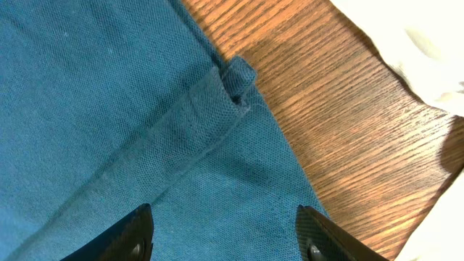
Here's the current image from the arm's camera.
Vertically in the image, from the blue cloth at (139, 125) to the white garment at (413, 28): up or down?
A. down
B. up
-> B
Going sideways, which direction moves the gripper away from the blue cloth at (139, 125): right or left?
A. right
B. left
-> A
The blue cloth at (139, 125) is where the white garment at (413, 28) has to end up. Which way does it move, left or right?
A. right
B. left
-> B
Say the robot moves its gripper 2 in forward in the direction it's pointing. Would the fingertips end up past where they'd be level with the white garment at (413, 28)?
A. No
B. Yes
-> B
